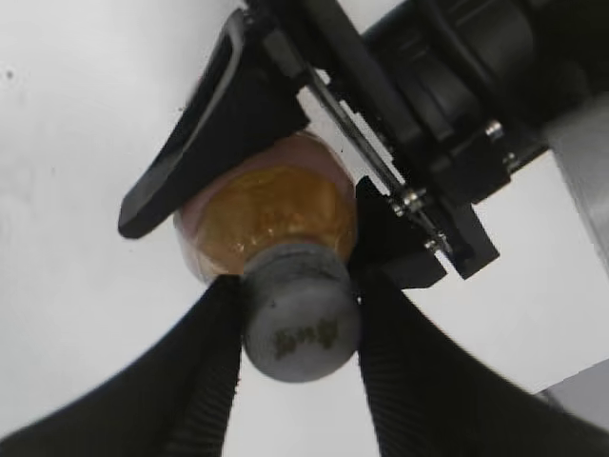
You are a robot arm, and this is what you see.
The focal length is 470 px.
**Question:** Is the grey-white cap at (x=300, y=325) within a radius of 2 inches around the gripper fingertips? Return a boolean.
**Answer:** true

